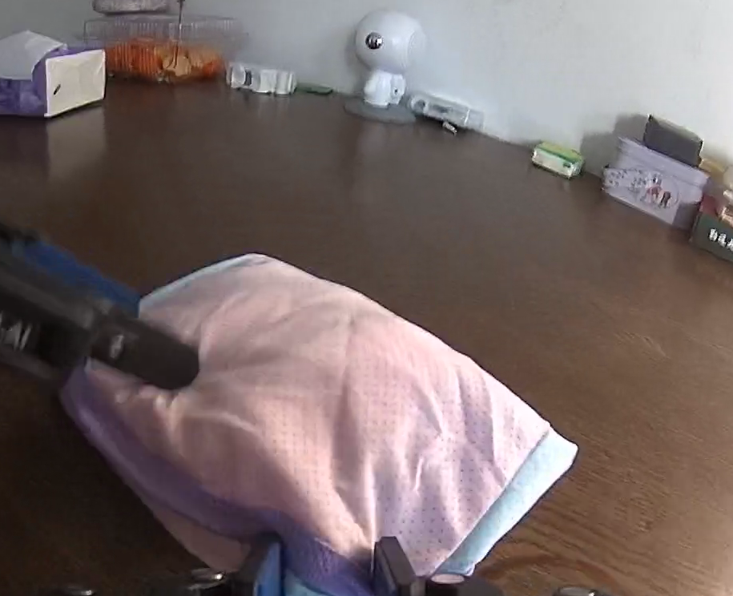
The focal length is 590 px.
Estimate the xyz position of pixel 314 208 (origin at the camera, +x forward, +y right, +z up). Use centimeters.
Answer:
(40.4, -3.5, 6.1)

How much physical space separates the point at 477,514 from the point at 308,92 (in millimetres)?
704

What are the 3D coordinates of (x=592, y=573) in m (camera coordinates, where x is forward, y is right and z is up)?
(0.177, 0.079, -0.090)

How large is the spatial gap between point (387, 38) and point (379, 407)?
0.576 metres

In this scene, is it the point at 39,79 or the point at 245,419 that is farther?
the point at 39,79

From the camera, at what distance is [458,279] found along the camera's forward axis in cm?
34.3

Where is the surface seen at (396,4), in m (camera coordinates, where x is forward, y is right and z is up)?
(0.721, 0.044, 0.392)

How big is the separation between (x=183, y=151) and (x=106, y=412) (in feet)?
1.230

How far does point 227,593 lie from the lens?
8.7cm

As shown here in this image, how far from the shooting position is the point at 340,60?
79.5 centimetres

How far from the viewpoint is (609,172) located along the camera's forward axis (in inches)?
22.75

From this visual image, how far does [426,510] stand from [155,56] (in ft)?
2.559

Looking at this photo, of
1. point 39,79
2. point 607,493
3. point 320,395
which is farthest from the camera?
point 39,79

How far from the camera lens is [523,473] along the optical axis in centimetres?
17.8

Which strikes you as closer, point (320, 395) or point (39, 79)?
point (320, 395)

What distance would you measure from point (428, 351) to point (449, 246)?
0.213 meters

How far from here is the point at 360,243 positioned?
366mm

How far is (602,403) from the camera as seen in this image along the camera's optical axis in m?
0.263

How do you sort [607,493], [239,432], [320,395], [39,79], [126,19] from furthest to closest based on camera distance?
[126,19] → [39,79] → [607,493] → [320,395] → [239,432]

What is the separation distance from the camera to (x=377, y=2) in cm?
73.2

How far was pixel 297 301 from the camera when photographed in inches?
7.47

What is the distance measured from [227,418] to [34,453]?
0.098 metres

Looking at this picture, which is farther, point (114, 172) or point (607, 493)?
point (114, 172)
